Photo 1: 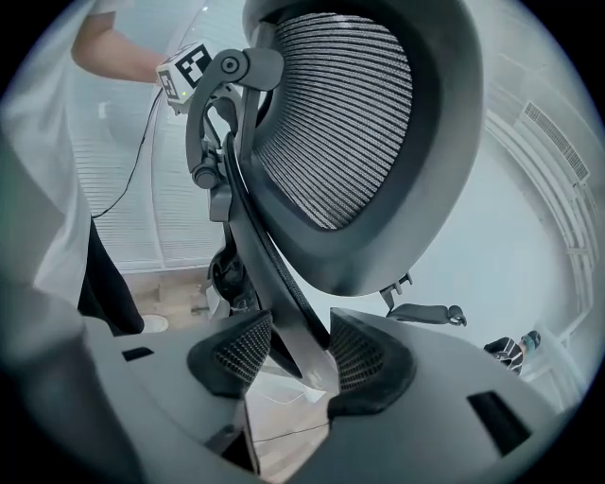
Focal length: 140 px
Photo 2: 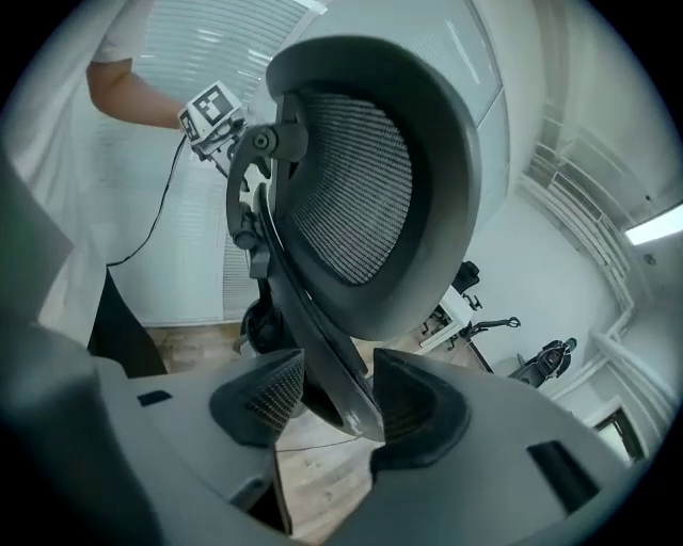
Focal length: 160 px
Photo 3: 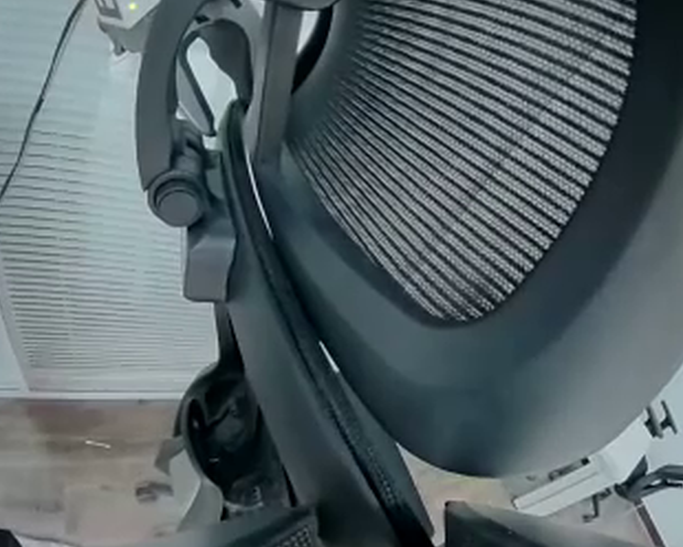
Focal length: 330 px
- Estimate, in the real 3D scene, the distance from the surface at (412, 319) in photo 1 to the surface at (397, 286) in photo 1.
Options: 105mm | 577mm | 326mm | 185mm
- 326mm
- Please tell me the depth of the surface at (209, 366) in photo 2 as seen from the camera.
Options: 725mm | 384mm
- 725mm
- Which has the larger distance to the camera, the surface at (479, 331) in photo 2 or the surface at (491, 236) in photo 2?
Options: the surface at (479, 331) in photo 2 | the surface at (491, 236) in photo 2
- the surface at (491, 236) in photo 2
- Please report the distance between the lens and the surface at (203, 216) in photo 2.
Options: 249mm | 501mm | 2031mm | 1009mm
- 501mm
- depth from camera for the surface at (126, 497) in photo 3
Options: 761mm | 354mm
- 761mm
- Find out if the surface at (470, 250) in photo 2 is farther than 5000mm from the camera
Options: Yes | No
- No
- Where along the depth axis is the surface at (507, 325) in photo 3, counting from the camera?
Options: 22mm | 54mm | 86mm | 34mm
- 86mm
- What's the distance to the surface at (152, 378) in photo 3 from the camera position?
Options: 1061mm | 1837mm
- 1061mm
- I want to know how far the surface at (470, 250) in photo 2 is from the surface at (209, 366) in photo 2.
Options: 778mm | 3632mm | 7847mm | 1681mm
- 3632mm
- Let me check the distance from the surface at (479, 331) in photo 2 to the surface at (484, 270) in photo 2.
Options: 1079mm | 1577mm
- 1079mm
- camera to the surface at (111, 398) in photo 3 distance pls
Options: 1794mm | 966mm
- 966mm
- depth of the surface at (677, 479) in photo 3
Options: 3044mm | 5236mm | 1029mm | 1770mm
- 1029mm
